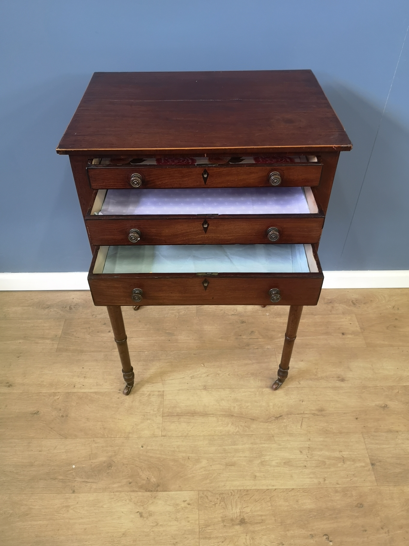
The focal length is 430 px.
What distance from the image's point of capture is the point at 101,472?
51.9 inches

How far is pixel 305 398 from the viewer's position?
4.92 feet

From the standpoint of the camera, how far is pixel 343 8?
1.24m

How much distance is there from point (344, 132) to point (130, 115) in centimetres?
54

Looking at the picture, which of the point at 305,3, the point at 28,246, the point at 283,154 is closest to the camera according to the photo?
the point at 283,154

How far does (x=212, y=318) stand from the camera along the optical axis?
5.81 feet

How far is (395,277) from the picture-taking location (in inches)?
73.2

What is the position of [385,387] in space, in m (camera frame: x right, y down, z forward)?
(0.64, 0.40, 1.53)

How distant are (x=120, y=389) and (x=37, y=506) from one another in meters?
0.43

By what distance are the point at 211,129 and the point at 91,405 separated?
99cm

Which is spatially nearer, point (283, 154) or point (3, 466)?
point (283, 154)

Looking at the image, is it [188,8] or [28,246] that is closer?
[188,8]

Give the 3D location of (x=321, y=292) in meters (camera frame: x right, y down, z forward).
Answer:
(0.49, 0.08, 1.84)

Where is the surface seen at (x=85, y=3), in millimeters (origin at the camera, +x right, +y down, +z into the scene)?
(-337, -760, 1227)

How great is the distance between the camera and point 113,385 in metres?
1.55

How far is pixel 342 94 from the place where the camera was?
1384 mm

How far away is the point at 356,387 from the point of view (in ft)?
5.02

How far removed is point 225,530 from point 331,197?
45.5 inches

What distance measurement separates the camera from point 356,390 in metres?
1.52

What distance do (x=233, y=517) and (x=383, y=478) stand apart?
1.54 feet

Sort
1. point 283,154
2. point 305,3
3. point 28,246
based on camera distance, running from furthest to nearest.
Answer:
point 28,246 > point 305,3 > point 283,154

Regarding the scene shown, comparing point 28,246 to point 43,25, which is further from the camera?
point 28,246

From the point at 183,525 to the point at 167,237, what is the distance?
2.64 ft
